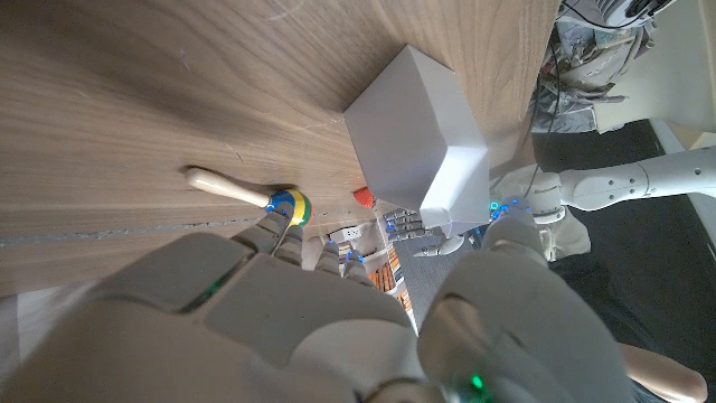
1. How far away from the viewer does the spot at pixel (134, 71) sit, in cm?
~12.5 cm
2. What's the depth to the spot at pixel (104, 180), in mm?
~197 mm
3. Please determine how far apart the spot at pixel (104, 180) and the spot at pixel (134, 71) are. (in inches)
~4.8 in
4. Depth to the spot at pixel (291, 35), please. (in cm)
~13.8 cm
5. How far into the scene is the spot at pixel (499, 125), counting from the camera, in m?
~0.437 m
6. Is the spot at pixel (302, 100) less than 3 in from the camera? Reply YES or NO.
NO
